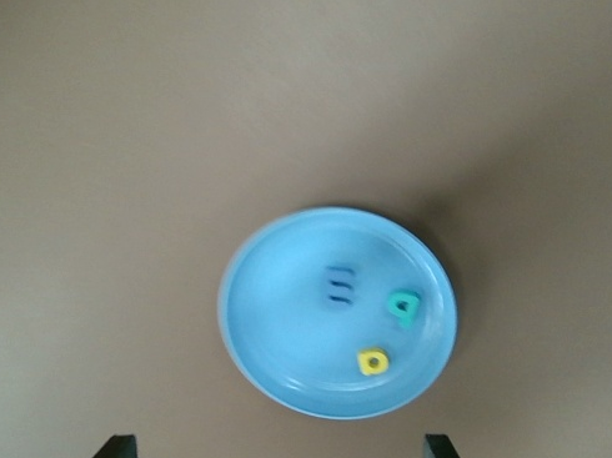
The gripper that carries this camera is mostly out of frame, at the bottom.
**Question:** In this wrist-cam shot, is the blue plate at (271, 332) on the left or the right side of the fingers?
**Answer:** left

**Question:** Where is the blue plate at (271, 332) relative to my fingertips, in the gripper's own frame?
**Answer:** left by 0.027 m; down by 0.024 m; forward by 0.269 m

